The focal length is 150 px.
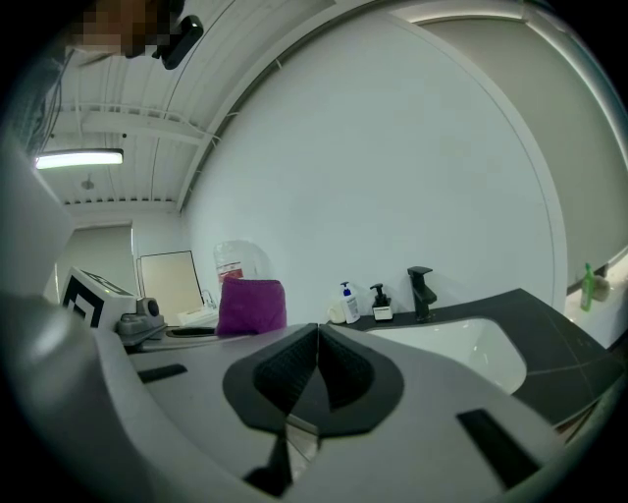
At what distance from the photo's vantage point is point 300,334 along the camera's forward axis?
0.090m

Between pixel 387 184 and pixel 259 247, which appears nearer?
pixel 387 184

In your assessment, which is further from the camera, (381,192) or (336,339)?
(381,192)

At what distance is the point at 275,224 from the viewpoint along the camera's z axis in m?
0.887

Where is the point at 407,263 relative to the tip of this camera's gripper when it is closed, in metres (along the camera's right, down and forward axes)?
(0.358, -0.004, 0.407)

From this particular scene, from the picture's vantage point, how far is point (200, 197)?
173.0 centimetres

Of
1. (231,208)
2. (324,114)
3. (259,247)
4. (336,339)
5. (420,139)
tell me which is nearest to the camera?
(336,339)

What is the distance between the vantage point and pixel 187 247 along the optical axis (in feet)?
7.624

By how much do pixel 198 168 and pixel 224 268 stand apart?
6.462 feet

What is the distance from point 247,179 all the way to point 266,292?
1.173 meters

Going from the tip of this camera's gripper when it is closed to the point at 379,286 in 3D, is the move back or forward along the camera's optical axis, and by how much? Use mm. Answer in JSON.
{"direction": "forward", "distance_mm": 435}

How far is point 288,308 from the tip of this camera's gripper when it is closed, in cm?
86.4

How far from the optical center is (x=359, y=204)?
59.7cm

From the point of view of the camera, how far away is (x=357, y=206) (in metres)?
0.602

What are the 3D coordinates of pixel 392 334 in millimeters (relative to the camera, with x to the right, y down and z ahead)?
(266, 292, 445)

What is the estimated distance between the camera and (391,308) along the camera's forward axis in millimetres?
517

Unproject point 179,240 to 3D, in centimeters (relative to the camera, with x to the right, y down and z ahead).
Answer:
(-260.3, -20.6, 223.3)

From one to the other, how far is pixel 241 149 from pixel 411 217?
137.7 centimetres

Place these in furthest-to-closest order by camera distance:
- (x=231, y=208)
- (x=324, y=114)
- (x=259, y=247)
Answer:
1. (x=231, y=208)
2. (x=259, y=247)
3. (x=324, y=114)

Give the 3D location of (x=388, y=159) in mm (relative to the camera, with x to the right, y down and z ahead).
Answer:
(290, -367, 507)

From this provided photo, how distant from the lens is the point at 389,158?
0.504 metres

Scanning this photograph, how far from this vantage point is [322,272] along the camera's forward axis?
73.2 centimetres

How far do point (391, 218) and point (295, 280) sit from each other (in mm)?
587

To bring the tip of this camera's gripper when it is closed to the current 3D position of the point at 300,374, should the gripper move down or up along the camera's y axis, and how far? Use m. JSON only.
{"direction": "down", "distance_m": 0.030}

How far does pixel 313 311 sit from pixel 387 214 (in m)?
0.613

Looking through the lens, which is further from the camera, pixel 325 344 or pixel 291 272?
pixel 291 272

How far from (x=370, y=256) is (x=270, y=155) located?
88.9 centimetres
